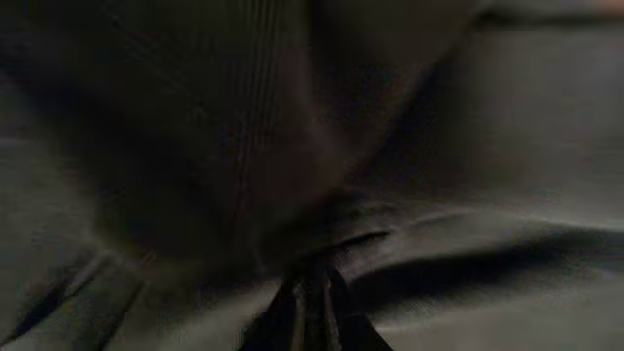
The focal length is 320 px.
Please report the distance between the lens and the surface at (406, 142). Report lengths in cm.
8.5 centimetres.
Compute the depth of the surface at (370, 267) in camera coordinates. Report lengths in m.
0.105 metres.
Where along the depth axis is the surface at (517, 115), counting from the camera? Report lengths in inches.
3.1 inches.
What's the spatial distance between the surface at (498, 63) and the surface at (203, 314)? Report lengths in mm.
111 millimetres.
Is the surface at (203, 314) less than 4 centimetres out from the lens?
No.
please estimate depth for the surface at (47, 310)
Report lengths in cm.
9.6 centimetres.
